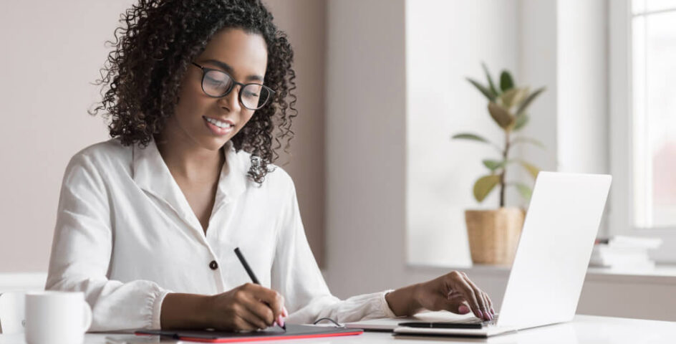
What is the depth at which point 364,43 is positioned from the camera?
310 centimetres

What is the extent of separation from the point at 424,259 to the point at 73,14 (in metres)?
1.45

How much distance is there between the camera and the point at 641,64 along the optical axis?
3.03 meters

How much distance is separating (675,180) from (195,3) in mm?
1976

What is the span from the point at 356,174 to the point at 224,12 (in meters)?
1.48

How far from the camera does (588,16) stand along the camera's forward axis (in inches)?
122

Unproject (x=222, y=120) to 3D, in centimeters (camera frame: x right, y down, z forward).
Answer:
(-23, -10, 164)

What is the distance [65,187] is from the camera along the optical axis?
157cm

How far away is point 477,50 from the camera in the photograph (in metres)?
3.21

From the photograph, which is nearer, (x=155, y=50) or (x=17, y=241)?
(x=155, y=50)

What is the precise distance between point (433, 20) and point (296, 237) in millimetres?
1439

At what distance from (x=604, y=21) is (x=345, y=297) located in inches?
55.5

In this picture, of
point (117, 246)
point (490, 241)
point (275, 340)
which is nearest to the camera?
point (275, 340)

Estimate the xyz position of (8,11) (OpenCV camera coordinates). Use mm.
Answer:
(-898, -437, 2281)

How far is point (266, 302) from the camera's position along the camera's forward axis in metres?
1.20

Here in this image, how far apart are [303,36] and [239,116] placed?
1.51 metres

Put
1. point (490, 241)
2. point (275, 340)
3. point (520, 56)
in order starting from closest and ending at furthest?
1. point (275, 340)
2. point (490, 241)
3. point (520, 56)

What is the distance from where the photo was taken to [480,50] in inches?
126

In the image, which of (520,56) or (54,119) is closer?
(54,119)

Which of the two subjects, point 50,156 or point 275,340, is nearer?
point 275,340

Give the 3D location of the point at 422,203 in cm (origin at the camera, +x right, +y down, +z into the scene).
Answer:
(30, 11, 300)

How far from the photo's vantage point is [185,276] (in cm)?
165

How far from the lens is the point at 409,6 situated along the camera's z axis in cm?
298
